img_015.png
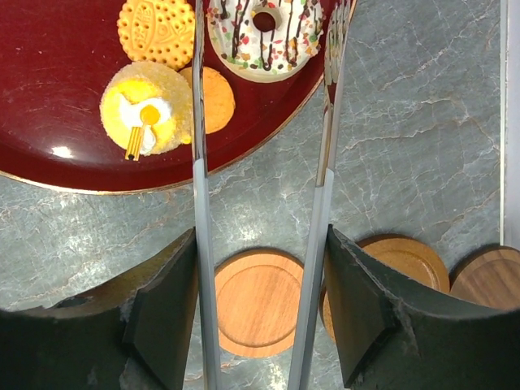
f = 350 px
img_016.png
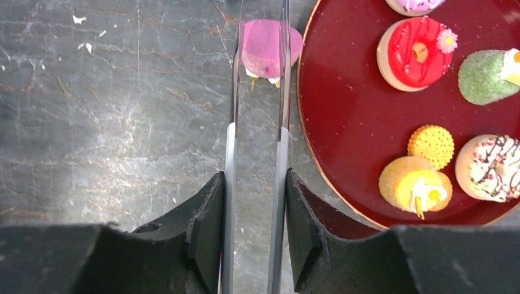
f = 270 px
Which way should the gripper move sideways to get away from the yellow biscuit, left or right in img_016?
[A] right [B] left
B
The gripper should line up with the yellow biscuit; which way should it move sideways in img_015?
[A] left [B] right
A
